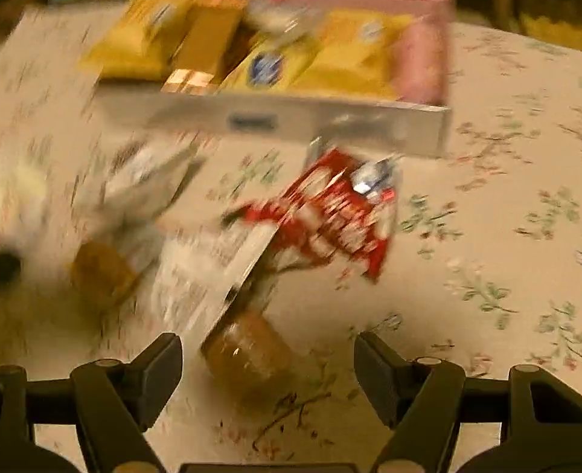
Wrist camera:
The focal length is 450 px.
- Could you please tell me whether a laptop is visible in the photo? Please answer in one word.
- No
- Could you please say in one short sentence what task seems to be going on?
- The gripper seems to be picking up or sorting small packaged items near a box.
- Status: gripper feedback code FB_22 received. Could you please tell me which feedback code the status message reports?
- Code FB_22
- Does the gap between the lens and the brown round snack seen at column 249, row 361 exceed 10 cm?
- yes
- Estimate the distance from the camera to the white packet seen at column 145, row 184.
- 27 cm
- What's the distance to the red wrapper seen at column 331, row 220 from the camera position?
- 24 cm
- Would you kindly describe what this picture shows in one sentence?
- A black gripper hovers over a flower-patterned surface scattered with red, whitish and brownish-orange items, with a box of yellow packages behind them.
- Compared to point column 110, row 84, how much farther from the lens is point column 12, row 127?
- 5 cm
